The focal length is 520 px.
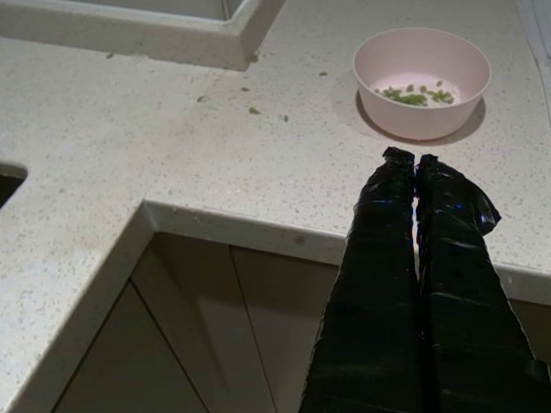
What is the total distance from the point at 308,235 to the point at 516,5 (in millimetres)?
400

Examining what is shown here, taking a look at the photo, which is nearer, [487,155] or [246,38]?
[487,155]

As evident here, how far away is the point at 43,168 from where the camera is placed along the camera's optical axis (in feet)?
1.487

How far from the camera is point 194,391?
0.650m

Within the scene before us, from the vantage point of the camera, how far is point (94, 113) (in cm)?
49.5

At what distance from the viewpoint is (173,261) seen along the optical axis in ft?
1.656

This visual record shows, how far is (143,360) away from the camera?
0.505 m

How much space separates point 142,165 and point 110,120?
0.068 m

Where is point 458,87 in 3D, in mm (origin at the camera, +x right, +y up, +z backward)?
(169, 110, -469)

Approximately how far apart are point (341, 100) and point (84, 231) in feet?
0.792

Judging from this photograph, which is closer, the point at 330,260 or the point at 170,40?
the point at 330,260

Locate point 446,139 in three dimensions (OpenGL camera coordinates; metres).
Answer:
(0.147, 0.058, -0.437)

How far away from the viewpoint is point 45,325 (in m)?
0.357

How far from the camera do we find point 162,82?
51.9cm

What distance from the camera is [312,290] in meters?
0.481

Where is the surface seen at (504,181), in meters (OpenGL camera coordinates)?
(0.184, 0.020, -0.401)

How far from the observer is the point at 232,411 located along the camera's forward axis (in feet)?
2.572

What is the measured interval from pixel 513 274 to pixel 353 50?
0.959ft

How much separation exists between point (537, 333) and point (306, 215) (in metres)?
0.220

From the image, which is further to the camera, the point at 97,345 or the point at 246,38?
the point at 246,38

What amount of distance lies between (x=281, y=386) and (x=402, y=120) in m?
0.425
